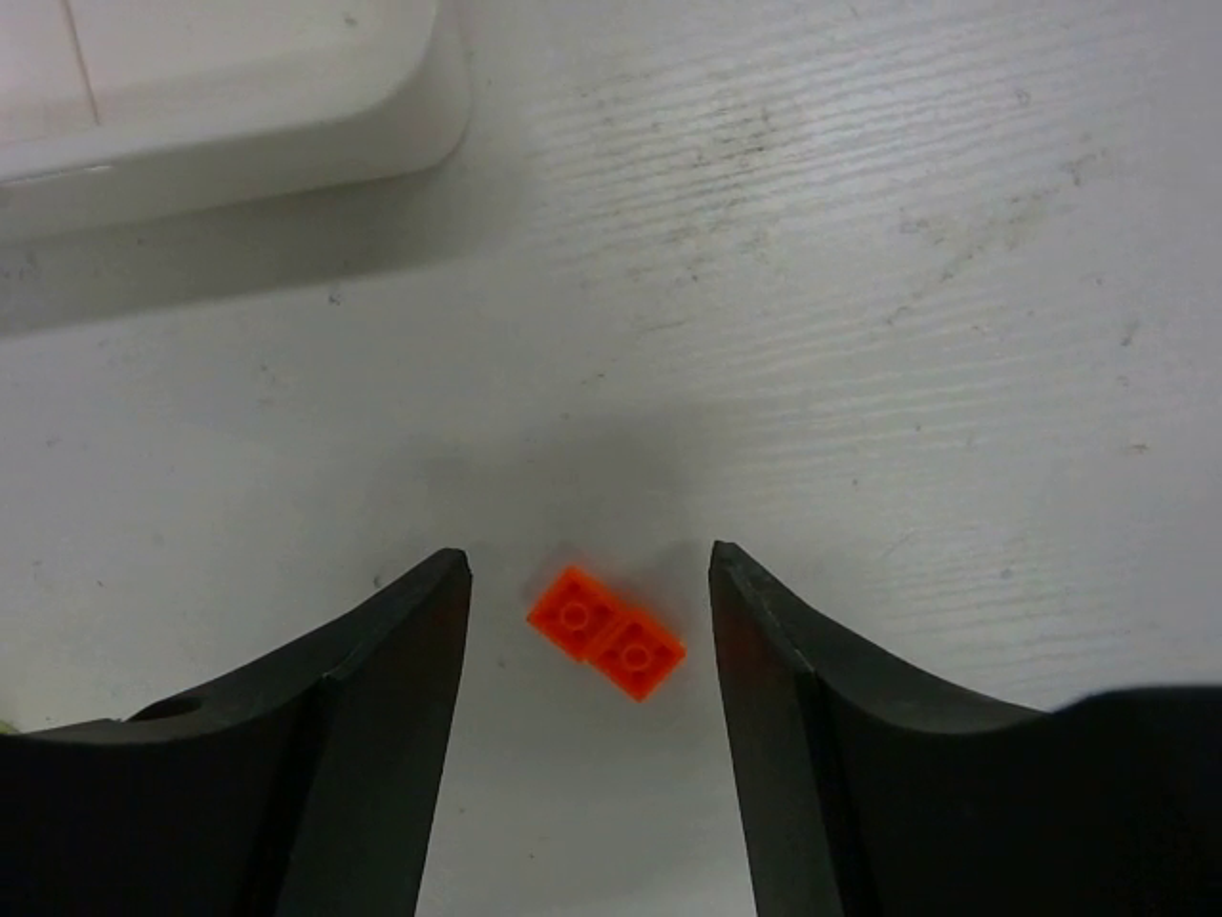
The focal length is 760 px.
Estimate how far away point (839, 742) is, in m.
0.066
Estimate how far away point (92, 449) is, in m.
0.170
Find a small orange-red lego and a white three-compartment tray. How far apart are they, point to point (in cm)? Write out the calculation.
Small orange-red lego: pixel (608, 635), depth ≈ 16.7 cm
White three-compartment tray: pixel (180, 94), depth ≈ 15.3 cm
Gap across the image ≈ 14.4 cm
Depth gap = 16.7 - 15.3 = 1.4 cm
Straight-line distance = sqrt(gap across the image^2 + depth gap^2) = sqrt(14.4^2 + 1.4^2) = 14.5 cm
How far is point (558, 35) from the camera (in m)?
0.149
